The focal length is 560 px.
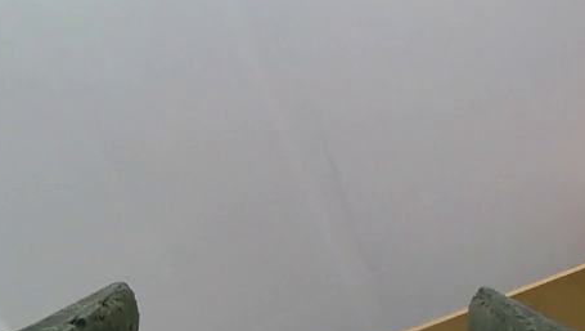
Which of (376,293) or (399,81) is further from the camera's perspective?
(376,293)

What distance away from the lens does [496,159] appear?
2.245 ft

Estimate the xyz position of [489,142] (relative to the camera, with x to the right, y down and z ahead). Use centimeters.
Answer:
(24.1, -2.7, 67.8)

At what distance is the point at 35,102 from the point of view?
0.590 meters

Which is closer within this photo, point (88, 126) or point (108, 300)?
point (108, 300)

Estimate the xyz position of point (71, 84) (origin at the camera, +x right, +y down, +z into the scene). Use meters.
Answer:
(-0.227, -0.082, 0.591)

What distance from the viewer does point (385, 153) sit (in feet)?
2.174

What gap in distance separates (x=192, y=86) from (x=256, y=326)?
0.304 meters

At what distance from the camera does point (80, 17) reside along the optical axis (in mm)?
578

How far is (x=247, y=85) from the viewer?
62.0 cm

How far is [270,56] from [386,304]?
1.134 ft

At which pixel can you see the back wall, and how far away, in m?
(289,107), 0.631 m

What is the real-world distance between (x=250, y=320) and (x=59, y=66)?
1.187 feet

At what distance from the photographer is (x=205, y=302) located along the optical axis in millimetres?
674

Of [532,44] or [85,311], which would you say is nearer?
[85,311]

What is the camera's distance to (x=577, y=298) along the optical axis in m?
0.190

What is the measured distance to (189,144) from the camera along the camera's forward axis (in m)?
0.626

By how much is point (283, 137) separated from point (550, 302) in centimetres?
46.5
